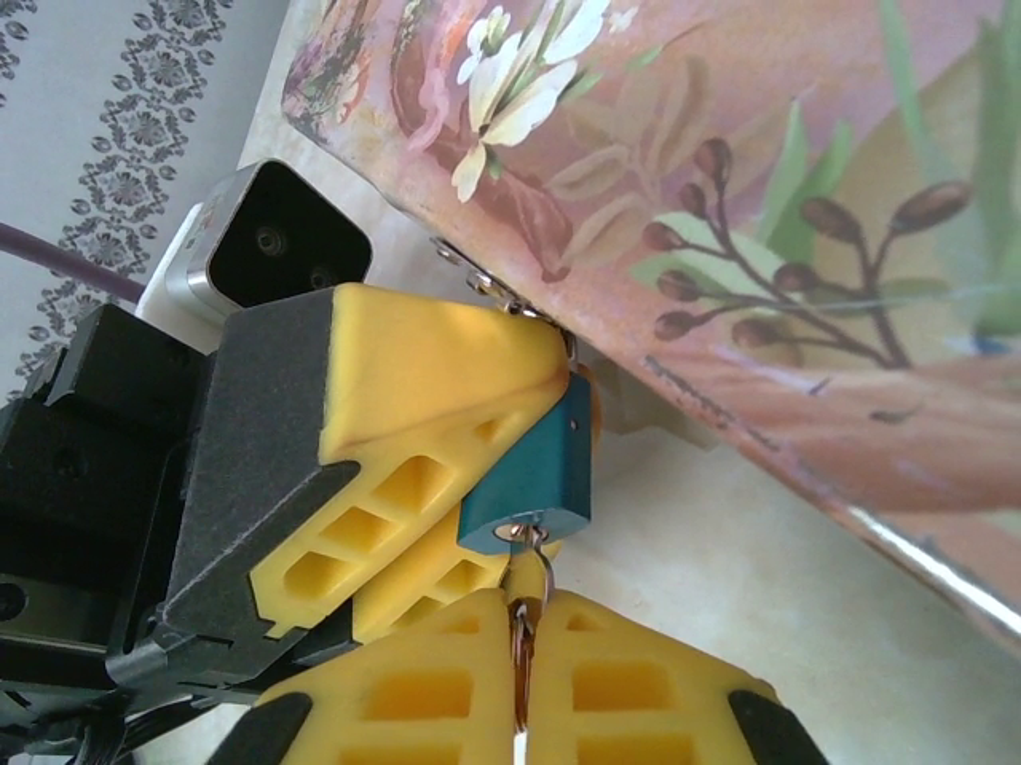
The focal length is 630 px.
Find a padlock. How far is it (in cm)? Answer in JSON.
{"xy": [535, 470], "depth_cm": 9.7}
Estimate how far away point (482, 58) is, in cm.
9.7
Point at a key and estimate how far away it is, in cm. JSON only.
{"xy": [525, 577], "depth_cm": 9.2}
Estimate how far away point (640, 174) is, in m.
0.065
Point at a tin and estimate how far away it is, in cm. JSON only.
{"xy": [764, 192], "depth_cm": 5.4}
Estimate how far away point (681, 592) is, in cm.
14.2
